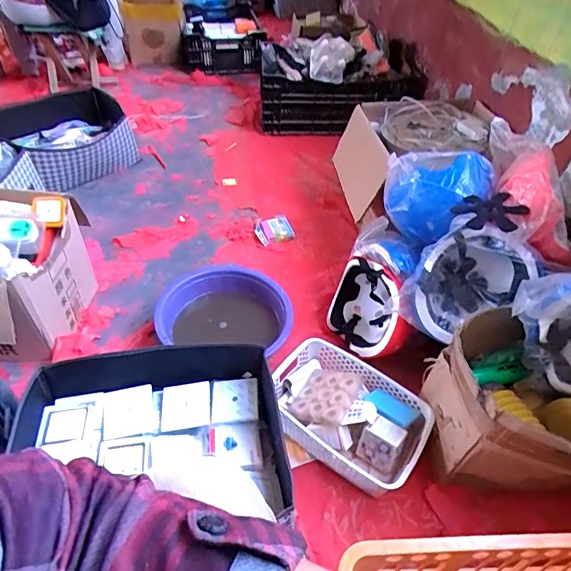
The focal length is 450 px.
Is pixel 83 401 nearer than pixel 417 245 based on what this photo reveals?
Yes

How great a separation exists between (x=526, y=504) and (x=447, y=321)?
1.122ft

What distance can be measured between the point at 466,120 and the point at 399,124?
6.93 inches

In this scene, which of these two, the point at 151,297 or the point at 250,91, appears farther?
the point at 250,91

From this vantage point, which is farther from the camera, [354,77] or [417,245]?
[354,77]

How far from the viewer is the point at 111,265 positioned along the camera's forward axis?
1.246m

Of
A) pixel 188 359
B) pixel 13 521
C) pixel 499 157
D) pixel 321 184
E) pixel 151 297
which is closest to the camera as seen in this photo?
pixel 13 521

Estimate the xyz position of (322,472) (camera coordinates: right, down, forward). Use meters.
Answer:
(0.070, 0.352, 0.837)

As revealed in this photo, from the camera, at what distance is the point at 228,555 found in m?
0.240

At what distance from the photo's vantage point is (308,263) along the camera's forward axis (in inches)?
49.87

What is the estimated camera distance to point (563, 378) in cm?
74.9

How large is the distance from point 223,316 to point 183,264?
26.6 cm

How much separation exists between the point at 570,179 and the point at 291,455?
83.4 centimetres

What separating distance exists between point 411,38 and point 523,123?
35.54 inches

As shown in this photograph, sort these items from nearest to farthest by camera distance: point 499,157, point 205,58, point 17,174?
1. point 499,157
2. point 17,174
3. point 205,58

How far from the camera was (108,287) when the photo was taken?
118.2 cm

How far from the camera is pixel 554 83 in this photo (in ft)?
3.356

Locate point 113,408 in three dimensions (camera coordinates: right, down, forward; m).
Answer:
(-0.320, 0.228, 0.827)

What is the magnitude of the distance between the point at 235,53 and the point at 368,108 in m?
1.202

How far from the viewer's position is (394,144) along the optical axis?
3.745ft

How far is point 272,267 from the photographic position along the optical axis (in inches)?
48.63

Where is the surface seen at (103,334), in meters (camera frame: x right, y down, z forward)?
(-0.436, 0.118, 1.068)

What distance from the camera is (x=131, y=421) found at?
81.5 centimetres
